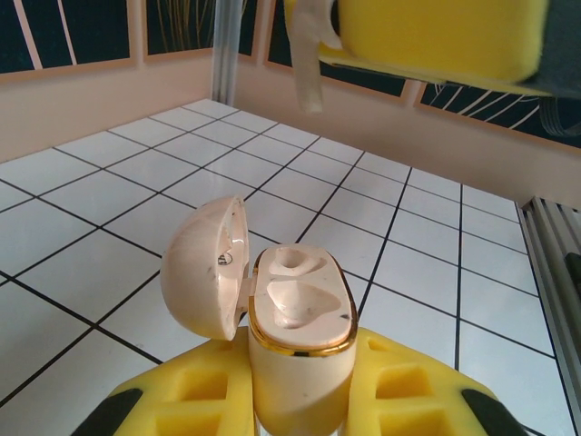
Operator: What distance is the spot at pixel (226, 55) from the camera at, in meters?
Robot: Roughly 0.827 meters.
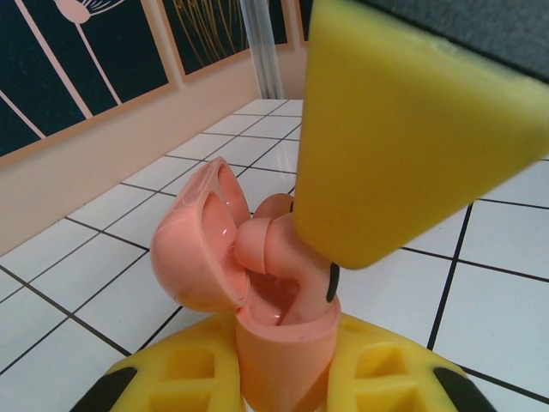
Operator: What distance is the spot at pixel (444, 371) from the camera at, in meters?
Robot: Roughly 0.062 meters.
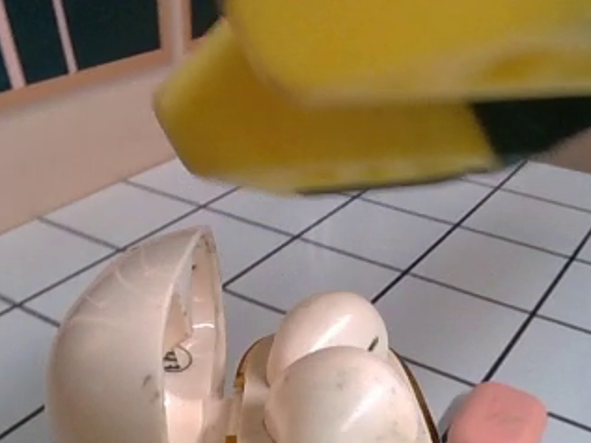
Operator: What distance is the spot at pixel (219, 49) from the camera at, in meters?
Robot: Roughly 0.119 meters.
